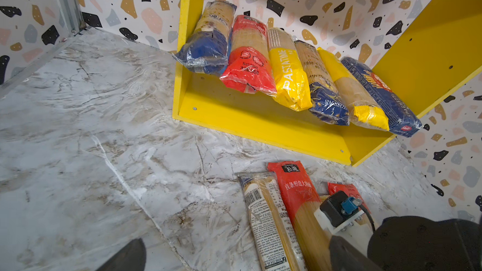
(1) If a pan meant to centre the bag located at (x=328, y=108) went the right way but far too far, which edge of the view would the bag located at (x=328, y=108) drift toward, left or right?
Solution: Left
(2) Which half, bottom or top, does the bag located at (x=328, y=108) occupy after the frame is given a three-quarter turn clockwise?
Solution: Top
